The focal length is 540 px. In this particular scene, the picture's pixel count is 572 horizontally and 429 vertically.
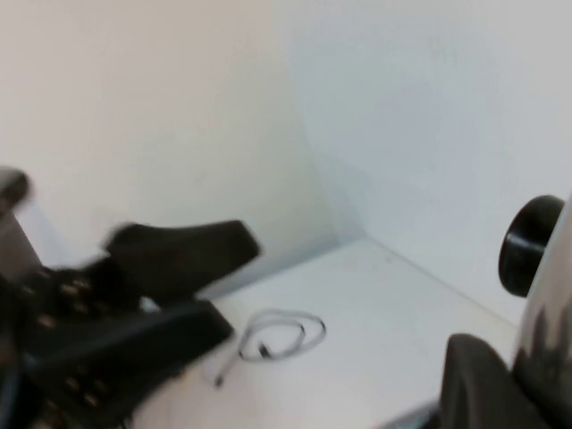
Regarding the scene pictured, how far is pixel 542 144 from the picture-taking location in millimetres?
608

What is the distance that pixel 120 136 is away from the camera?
39.87 inches

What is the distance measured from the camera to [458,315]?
87.9 cm

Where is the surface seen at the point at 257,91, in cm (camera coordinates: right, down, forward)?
(-5.4, -27.3, 110.0)

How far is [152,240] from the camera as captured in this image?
0.240m

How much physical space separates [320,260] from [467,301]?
38.3cm

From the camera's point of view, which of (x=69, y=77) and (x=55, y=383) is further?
(x=69, y=77)

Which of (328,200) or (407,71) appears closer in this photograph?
(407,71)

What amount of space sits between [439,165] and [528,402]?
0.757 m

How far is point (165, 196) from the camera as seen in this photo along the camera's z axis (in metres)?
1.098

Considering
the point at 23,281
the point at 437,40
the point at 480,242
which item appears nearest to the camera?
the point at 23,281

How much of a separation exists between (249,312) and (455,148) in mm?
540

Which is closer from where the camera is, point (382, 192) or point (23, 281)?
point (23, 281)

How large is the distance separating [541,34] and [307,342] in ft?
1.954

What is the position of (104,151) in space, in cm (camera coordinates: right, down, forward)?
(-33.4, -13.9, 101.0)

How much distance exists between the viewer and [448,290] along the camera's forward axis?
950 millimetres

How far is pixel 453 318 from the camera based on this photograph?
2.870 feet

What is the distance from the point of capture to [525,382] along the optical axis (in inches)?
4.17

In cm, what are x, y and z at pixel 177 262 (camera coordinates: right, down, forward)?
(-4.7, 1.6, 24.0)

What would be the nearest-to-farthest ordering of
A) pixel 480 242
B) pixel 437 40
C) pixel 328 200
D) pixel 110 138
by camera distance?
1. pixel 437 40
2. pixel 480 242
3. pixel 110 138
4. pixel 328 200

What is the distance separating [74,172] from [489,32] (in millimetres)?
738

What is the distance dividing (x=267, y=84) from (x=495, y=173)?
1.804ft

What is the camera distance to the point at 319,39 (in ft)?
3.138
